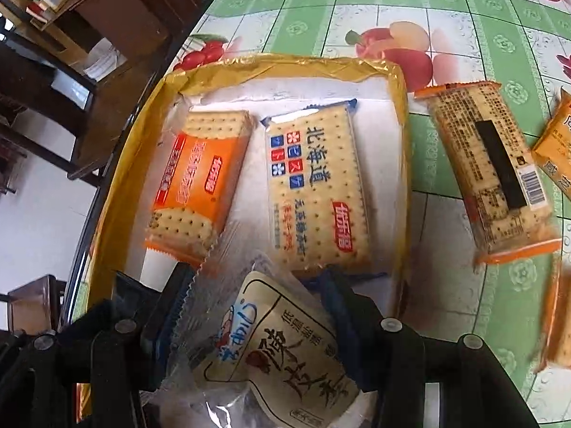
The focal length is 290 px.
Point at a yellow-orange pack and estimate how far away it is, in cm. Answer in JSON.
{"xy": [199, 180], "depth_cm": 19.5}
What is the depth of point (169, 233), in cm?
19.4
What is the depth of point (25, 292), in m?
0.711
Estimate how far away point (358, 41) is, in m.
0.217
